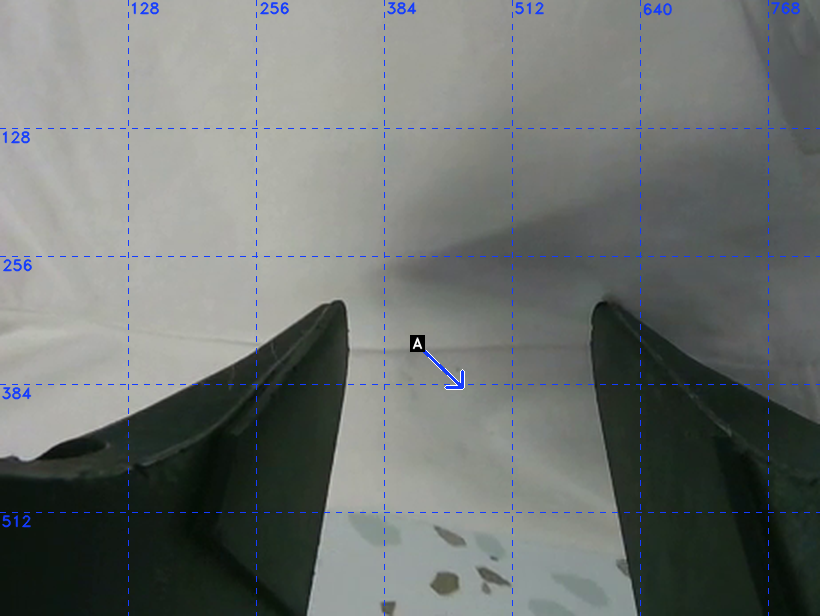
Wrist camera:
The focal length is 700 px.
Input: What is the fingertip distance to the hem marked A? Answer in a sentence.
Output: Distance from the claw tips to the hem marked A is estimated at 37mm.
